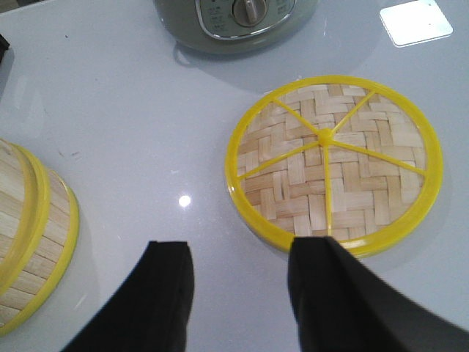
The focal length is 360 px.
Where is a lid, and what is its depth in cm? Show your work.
Pixel: (334, 161)
Opposite edges: (225, 156), (441, 174)
Span in the image = √((441 − 225)² + (174 − 156)²) = 217 px
Real span ≈ 21.7 cm
Distance = focal length × real span / span in the image = 360 × 21.7 / 217 = 36.0 cm
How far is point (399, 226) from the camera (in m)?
0.328
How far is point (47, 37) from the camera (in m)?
0.645
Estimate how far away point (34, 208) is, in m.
0.356
